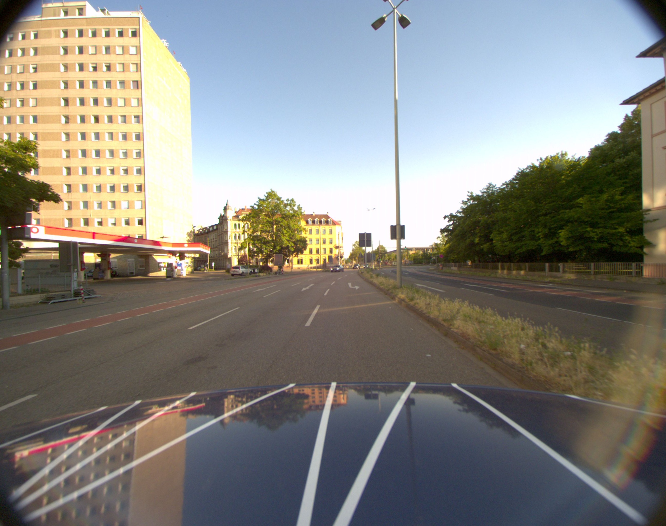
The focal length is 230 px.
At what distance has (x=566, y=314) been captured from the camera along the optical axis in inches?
276

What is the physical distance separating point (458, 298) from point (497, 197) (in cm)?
2009

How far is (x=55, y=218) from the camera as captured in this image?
37614 millimetres

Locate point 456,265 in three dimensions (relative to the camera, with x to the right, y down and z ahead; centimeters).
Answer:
(2250, -6, 4299)

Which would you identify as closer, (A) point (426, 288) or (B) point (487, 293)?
(B) point (487, 293)

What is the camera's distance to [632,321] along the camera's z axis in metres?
6.17

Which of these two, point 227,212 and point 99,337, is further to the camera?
point 227,212

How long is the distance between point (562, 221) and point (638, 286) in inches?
392

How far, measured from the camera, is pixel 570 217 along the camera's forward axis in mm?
17564

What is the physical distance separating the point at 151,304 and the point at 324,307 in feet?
29.2

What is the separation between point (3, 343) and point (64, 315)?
4437 millimetres

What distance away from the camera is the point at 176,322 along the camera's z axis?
7.50 metres

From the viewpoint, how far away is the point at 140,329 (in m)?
6.82

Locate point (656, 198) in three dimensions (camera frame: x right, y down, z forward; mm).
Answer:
(21678, -4524, 15744)

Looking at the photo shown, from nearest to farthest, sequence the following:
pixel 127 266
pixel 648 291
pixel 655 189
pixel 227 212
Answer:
pixel 648 291 < pixel 655 189 < pixel 127 266 < pixel 227 212

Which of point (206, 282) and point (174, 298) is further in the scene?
point (206, 282)

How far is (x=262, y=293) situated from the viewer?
46.7 ft

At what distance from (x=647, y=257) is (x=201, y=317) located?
27.6 m

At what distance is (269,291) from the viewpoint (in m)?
15.6

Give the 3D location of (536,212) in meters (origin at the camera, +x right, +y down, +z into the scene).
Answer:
(17.53, -4.63, 20.29)

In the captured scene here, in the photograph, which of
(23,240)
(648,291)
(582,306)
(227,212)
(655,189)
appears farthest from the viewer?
(227,212)

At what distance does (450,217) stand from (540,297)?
28.6m

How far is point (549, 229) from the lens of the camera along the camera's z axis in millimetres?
19873
